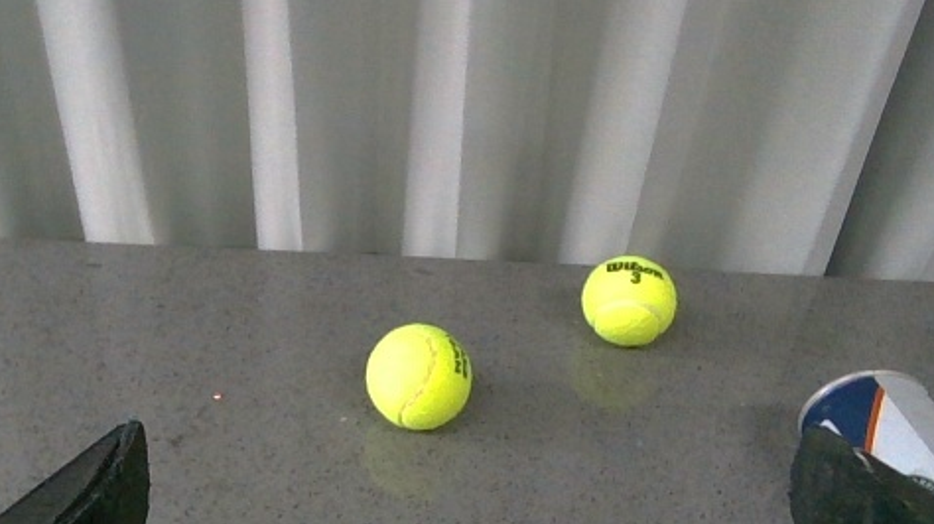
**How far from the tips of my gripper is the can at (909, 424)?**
37.1 centimetres

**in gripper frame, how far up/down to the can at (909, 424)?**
17.6 centimetres down

